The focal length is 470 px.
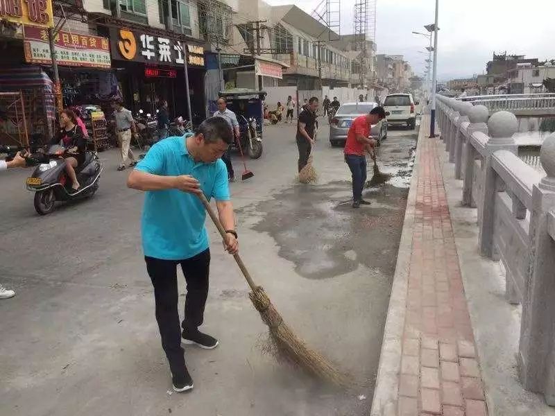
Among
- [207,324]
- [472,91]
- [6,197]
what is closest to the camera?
[207,324]

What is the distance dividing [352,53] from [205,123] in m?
74.0

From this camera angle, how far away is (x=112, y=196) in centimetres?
862

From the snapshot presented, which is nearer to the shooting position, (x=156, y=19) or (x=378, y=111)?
(x=378, y=111)

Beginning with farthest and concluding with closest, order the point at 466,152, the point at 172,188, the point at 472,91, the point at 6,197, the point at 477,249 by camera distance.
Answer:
1. the point at 472,91
2. the point at 6,197
3. the point at 466,152
4. the point at 477,249
5. the point at 172,188

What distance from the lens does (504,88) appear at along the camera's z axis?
45.0m

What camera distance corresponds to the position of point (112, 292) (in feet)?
14.4

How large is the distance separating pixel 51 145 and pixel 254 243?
4.02 m

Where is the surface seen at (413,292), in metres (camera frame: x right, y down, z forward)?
(1.12, 0.69, 3.89)

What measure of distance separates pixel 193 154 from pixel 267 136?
17842mm

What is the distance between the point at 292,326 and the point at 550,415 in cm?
183

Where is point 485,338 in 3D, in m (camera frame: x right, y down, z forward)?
(1.35, 0.84, 3.07)

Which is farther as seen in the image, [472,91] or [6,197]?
[472,91]

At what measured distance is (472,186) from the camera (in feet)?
20.3

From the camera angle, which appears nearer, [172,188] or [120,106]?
[172,188]

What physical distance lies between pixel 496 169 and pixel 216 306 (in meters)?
2.58

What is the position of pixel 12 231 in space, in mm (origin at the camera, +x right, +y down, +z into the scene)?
(-3573, 323, 6391)

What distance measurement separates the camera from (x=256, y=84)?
95.1 feet

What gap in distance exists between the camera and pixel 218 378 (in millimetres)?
3037

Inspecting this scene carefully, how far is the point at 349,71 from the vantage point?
65.3 meters

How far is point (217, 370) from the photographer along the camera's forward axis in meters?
3.12

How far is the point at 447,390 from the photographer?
262cm

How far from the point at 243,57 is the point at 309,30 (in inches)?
918
